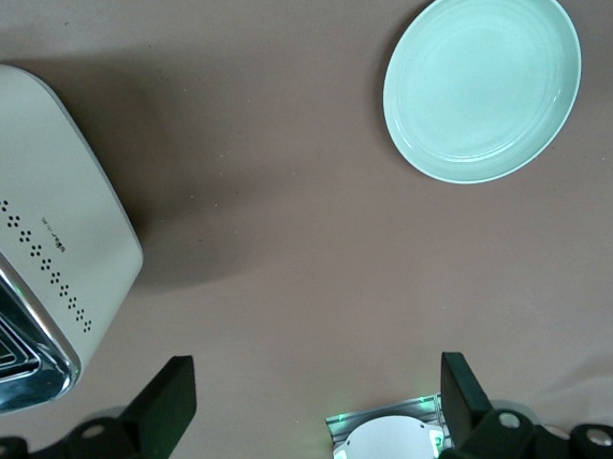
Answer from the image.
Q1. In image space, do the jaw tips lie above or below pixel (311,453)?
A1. above

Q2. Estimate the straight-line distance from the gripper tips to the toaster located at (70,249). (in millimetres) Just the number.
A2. 281

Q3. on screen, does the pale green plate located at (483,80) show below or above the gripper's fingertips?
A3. above

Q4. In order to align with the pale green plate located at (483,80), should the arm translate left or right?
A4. right

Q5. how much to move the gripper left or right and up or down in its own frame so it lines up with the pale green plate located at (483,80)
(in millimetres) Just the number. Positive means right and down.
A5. [148, -166]

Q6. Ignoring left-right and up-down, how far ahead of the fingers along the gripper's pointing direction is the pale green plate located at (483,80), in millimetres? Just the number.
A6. 271

